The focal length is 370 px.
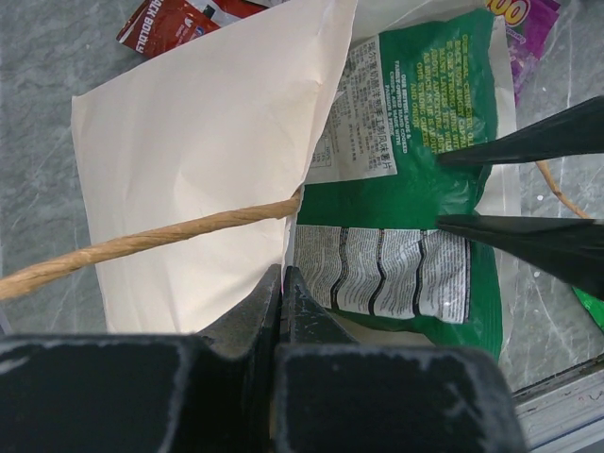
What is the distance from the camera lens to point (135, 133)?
23.5 cm

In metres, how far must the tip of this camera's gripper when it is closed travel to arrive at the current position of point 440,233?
0.091

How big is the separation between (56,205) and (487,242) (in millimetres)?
411

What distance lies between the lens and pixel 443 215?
198 millimetres

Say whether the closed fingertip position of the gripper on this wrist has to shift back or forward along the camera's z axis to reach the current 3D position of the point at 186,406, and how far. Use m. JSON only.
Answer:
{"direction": "back", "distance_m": 0.115}

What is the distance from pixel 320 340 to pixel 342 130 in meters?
0.183

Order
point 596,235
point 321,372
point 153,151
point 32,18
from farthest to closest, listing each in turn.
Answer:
point 32,18 > point 153,151 > point 596,235 > point 321,372

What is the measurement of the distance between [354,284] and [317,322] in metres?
0.153

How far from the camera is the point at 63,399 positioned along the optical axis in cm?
3.1

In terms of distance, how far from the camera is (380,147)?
0.704 ft

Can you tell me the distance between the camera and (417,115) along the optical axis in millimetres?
199

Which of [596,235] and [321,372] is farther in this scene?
[596,235]

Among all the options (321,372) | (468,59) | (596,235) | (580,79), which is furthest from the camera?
(580,79)

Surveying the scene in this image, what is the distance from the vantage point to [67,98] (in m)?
0.383

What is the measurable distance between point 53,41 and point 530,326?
636 mm

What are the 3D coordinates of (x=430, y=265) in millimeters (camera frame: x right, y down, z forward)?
(71, 20, 201)

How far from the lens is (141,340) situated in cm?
3.5

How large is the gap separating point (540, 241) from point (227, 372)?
0.477 ft

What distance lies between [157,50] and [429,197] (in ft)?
1.011

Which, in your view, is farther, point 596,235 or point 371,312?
point 371,312

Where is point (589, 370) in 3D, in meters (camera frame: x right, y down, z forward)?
(0.375, 0.184, 0.476)

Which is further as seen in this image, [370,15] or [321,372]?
[370,15]

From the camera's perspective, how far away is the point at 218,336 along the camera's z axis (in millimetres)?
79

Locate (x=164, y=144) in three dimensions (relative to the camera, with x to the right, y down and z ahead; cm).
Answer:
(-7.9, -4.9, 21.3)

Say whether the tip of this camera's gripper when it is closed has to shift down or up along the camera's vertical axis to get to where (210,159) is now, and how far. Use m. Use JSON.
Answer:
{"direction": "up", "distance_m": 0.055}

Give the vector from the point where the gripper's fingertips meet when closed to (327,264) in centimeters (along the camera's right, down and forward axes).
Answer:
(1.8, 0.6, 11.2)

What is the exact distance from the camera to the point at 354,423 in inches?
1.18
